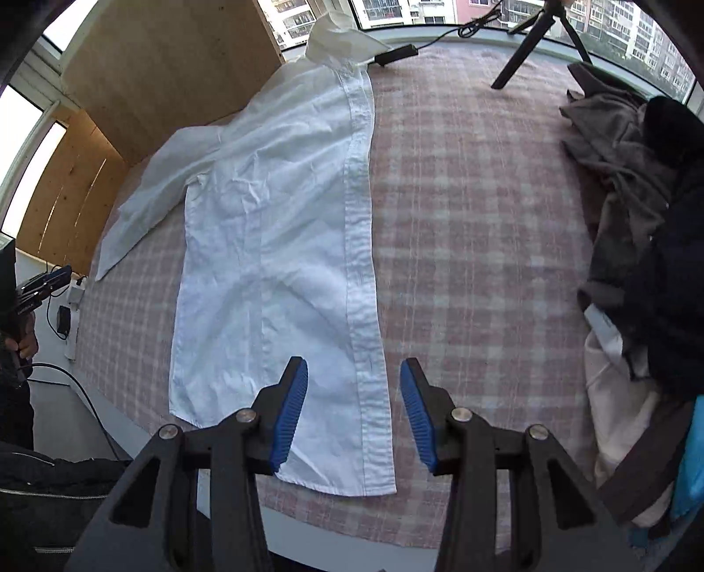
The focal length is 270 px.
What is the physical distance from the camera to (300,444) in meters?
0.207

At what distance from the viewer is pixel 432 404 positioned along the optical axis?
0.082 metres

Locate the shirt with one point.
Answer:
[273, 246]

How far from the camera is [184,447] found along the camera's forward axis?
0.061 m

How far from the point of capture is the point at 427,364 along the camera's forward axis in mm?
204

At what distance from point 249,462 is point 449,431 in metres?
0.059

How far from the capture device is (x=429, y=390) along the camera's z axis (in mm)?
89

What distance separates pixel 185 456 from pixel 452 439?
8.1 cm

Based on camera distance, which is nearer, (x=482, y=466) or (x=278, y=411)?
(x=482, y=466)

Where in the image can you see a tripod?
[529,38]

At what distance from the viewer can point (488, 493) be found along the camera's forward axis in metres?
0.044

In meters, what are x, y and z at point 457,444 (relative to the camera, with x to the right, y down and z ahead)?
(0.031, 0.044, 0.066)

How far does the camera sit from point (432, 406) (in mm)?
81

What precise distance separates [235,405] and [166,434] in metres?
0.192

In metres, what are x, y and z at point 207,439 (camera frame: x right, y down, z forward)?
(-0.045, 0.045, 0.067)

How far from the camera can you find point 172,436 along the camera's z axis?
6.0cm

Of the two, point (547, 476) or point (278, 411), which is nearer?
point (547, 476)

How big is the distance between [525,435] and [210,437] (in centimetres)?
9.8
